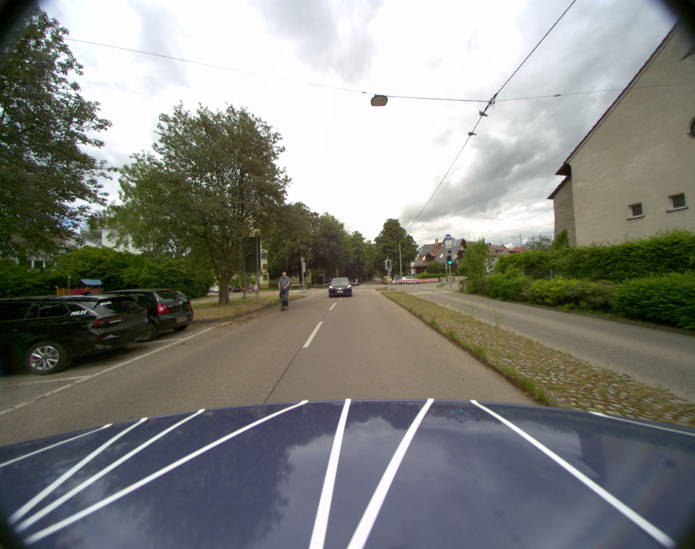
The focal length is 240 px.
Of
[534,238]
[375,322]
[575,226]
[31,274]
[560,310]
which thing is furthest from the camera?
[534,238]

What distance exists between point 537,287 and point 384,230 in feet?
197

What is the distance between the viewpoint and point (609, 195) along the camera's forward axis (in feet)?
53.4

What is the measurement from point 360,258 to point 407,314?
64.0 m

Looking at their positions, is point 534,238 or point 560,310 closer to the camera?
point 560,310

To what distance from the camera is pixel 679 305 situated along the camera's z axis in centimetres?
560

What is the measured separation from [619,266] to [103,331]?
57.9 ft

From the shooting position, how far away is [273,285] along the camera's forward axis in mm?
61120

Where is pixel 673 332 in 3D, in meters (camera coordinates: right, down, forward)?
(8.01, 1.34, 6.01)

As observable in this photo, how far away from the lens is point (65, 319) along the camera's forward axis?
15.2 ft

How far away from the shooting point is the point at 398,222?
67654 mm

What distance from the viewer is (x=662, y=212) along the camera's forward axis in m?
14.1

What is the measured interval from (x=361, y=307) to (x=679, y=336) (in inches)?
401

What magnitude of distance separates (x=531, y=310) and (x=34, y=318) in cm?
1489

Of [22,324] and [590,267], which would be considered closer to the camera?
[22,324]

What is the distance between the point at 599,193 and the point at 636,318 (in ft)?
50.9

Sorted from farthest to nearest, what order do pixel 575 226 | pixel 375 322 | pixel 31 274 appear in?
pixel 31 274
pixel 575 226
pixel 375 322

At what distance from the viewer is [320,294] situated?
23821 mm

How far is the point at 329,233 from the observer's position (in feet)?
160

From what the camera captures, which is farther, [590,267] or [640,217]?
[640,217]

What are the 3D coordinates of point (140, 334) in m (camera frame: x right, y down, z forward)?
(-4.90, 1.34, 5.75)

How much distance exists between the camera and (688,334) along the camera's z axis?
18.0 ft

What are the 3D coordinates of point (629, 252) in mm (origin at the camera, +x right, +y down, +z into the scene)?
(11680, -1045, 10157)
